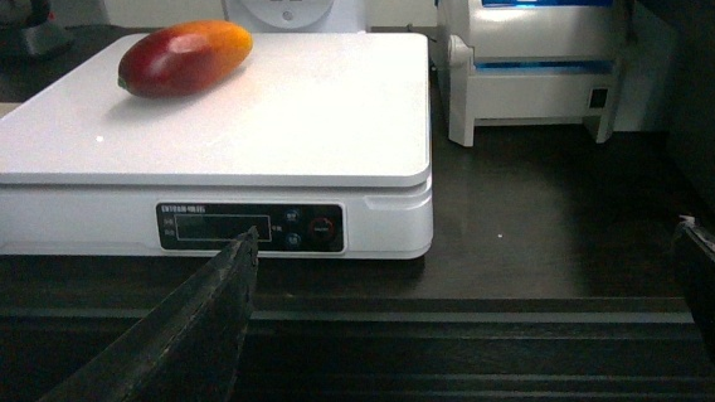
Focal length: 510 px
How far is the mango near (184, 57) from where the fingertips are? Tell me briefly.
=> Estimated at 37.6 cm.
